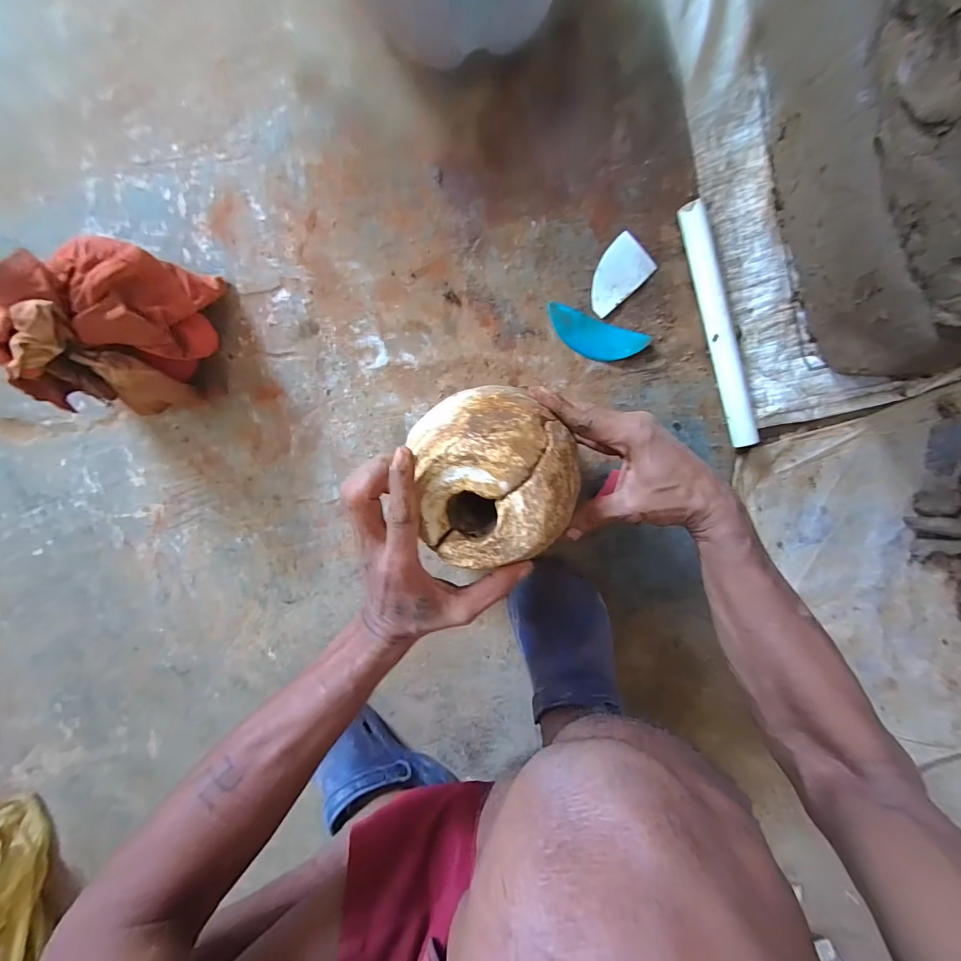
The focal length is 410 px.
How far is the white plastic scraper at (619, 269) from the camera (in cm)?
46.5
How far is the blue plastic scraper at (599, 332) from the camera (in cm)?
46.9
